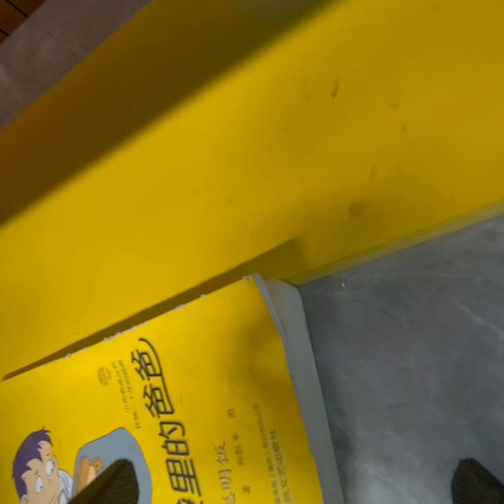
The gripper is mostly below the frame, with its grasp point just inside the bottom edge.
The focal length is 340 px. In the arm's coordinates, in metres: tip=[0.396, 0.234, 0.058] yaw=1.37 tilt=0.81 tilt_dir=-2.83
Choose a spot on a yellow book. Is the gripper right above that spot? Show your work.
Yellow book: at (194, 396)
Going straight down, the gripper lands at: (330, 451)
Error right in the picture ≈ -0.057 m
Error up in the picture ≈ 0.017 m
Picture right, in the arm's axes = (cos(yaw), sin(yaw)) = (cos(1.37), sin(1.37)) = (0.199, 0.980)
Picture up, in the arm's axes = (-sin(yaw), cos(yaw)) = (-0.980, 0.199)
Move = error right × picture right + error up × picture up = -0.057 × (0.199, 0.980) + 0.017 × (-0.980, 0.199) = (-0.028, -0.052) m
New position = tip + move = (0.396, 0.234) + (-0.028, -0.052) = (0.368, 0.182) m
Length of the move = √((-0.028)² + (-0.052)²) = 0.059 m
Lined up (within 0.02 m)? 0.059 ≥ 0.02, so no
